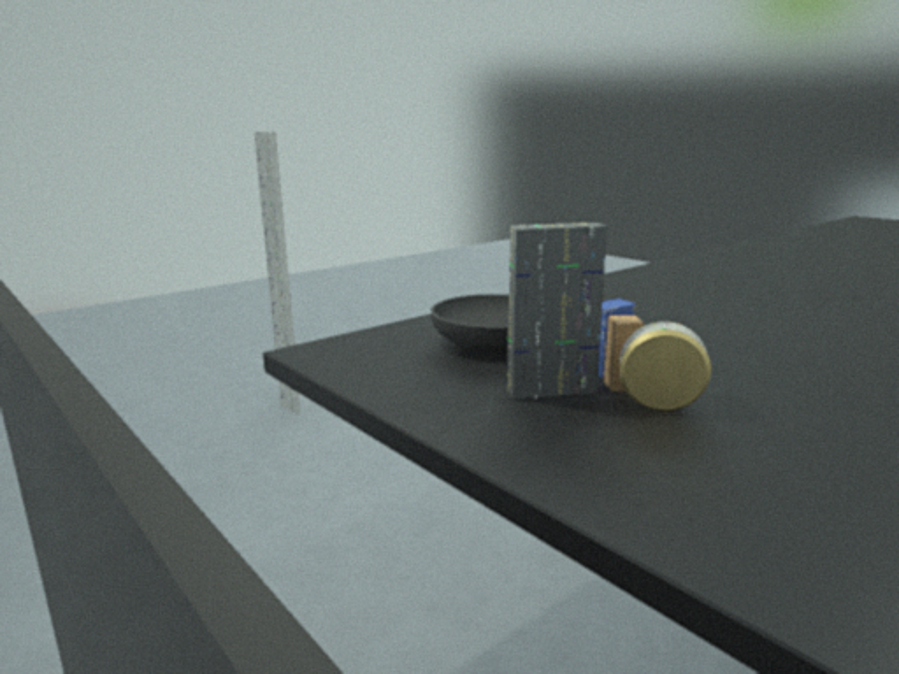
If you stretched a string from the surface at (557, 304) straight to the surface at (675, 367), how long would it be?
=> Around 12.9 cm.
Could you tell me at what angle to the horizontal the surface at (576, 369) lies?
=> Around 90°.
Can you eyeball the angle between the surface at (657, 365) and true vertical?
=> Around 0°.
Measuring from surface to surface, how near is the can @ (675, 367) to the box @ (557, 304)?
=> Around 2.2 cm.
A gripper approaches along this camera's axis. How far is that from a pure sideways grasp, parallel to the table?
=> Around 18°.
